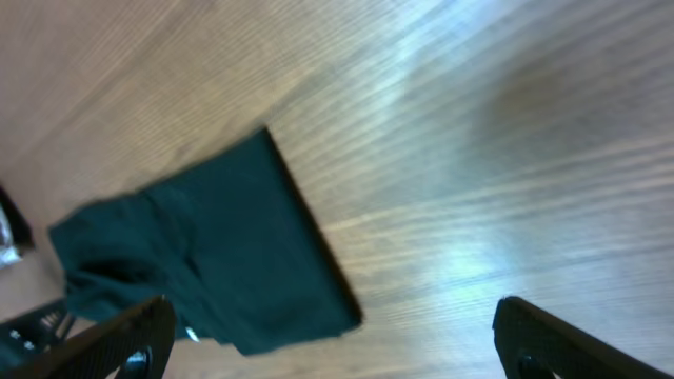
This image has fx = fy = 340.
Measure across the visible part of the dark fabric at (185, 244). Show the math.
Physical size: about 20.7 cm
Edges: (159, 183), (228, 342)
Size in the image = sqrt((228 - 159)^2 + (342 - 183)^2) = 173 px
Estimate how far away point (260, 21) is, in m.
0.255
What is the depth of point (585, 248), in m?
0.230
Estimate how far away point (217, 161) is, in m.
0.323
